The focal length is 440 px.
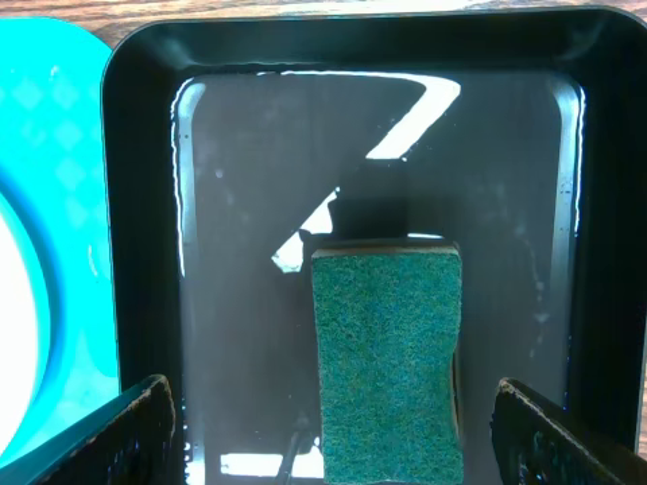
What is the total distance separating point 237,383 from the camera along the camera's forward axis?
20.2 cm

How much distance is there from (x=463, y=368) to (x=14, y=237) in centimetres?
21.2

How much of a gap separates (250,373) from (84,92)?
0.145 m

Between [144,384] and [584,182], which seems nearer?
[144,384]

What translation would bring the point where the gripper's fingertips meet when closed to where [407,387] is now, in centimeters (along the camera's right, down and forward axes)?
(3.0, 2.0, 6.8)

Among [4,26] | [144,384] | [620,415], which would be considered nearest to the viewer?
[144,384]

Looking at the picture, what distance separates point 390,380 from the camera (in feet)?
0.540

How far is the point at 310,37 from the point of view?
156mm

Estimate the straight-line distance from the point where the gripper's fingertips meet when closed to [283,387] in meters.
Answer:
0.111

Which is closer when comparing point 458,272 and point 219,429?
point 458,272

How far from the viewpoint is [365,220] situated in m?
0.186

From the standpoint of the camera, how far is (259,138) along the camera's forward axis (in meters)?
0.186

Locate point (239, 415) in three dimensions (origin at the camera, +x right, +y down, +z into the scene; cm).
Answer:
(-3.9, 8.1, 20.4)

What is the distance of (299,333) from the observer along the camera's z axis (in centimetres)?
19.6

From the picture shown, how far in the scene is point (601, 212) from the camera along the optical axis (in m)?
0.166

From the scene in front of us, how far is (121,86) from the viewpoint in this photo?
15.6cm

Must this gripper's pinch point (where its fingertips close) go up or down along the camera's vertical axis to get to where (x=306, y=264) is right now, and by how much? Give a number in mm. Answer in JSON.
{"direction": "up", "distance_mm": 25}

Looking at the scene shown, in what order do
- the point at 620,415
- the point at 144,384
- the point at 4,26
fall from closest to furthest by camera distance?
the point at 144,384
the point at 620,415
the point at 4,26

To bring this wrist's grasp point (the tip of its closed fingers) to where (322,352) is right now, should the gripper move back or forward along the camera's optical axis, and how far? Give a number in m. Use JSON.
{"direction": "forward", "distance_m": 0.068}

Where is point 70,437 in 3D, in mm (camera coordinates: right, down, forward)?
(-39, 30, 67)

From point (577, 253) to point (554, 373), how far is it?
5.3cm

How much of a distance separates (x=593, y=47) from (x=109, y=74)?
16.8 centimetres

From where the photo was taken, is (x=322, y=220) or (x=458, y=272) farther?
(x=322, y=220)

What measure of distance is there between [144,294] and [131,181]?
4.6 centimetres

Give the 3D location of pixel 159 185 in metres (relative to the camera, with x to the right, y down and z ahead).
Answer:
(-0.069, -0.024, 0.185)

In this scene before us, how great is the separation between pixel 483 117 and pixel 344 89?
2.27 inches

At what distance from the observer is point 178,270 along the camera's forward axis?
19.6 cm
